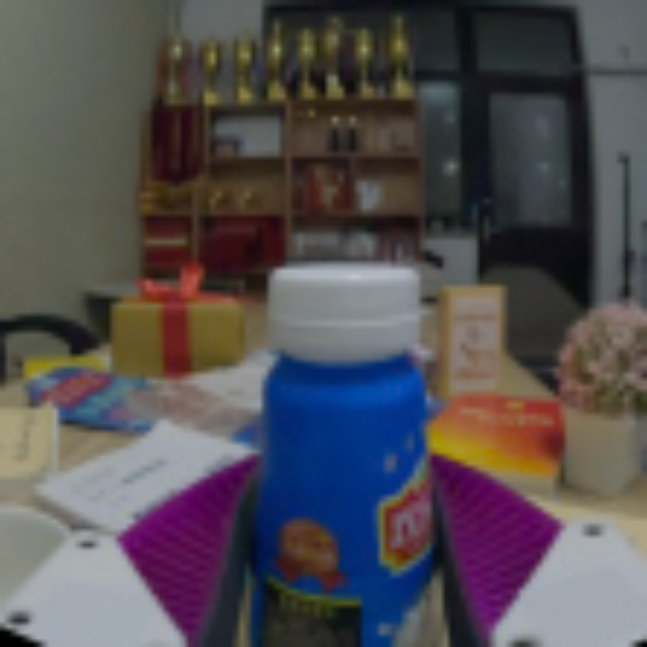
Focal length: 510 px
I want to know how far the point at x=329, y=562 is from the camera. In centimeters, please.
10.2

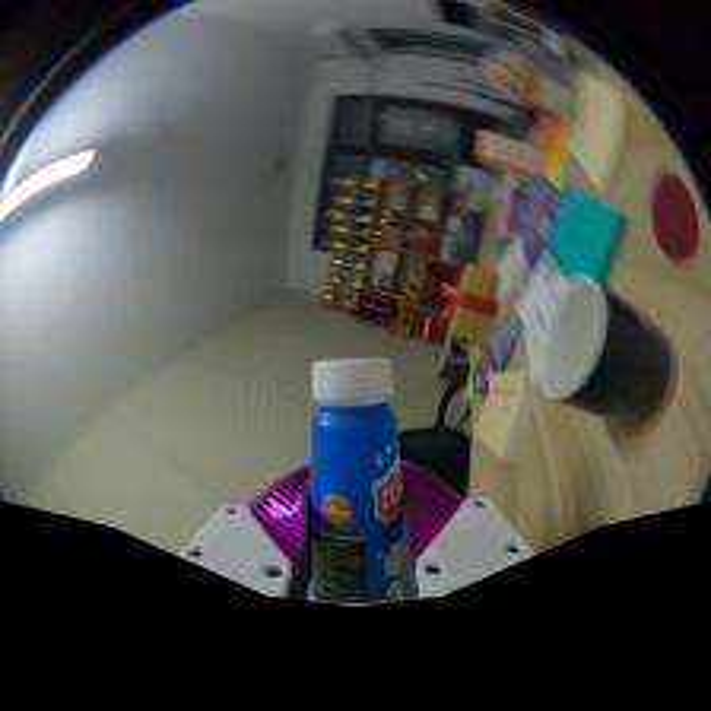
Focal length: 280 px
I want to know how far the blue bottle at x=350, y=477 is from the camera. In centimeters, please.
9.4

